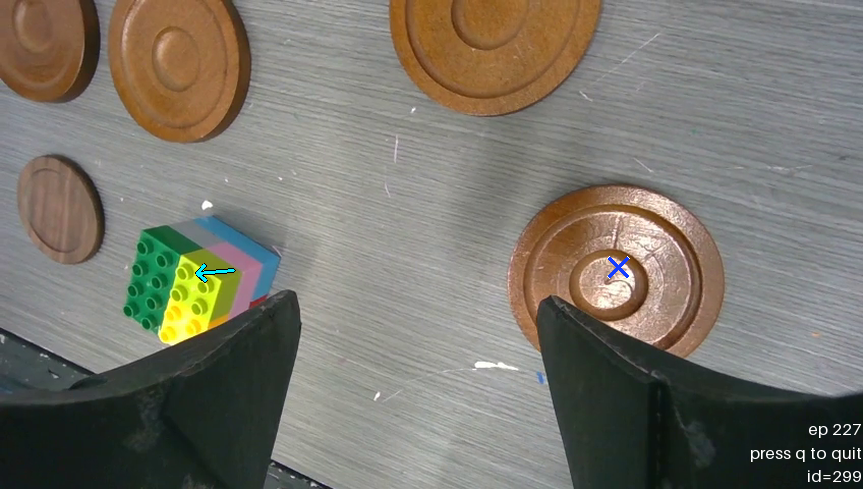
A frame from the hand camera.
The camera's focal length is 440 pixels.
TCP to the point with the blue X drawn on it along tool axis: 0.064 metres.
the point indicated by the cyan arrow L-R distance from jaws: Left by 0.133 metres.
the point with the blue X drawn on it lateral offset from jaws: Right by 0.108 metres.
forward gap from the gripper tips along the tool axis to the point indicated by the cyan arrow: 0.075 metres.
